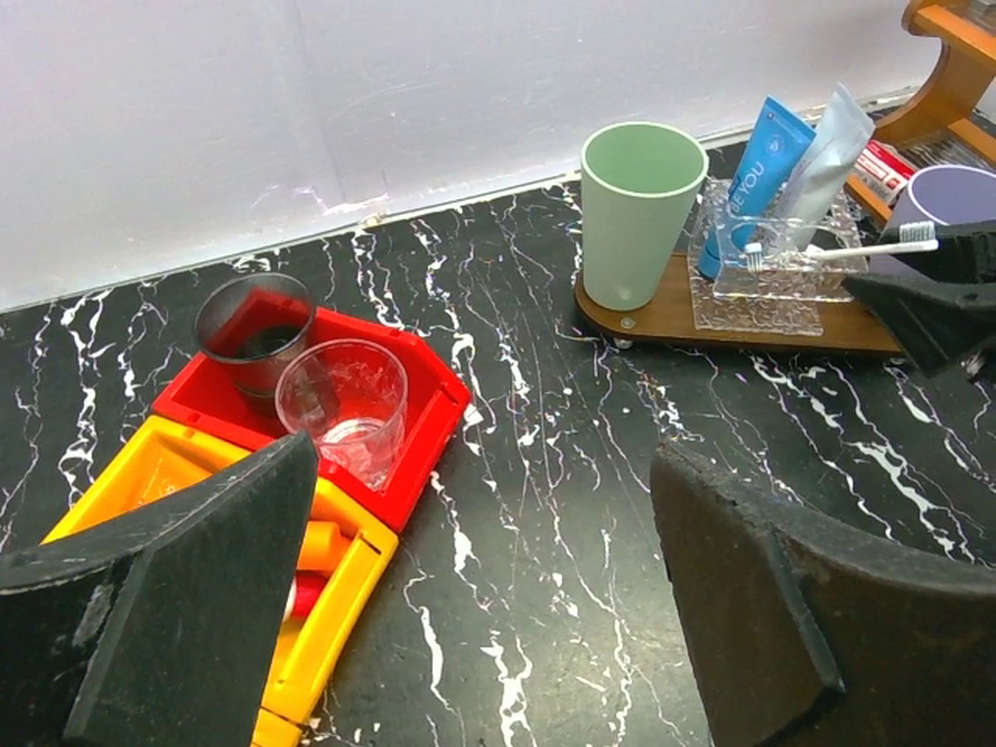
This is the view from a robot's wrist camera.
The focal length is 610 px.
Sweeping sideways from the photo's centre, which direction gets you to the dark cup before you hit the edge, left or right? left
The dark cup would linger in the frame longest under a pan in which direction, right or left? left
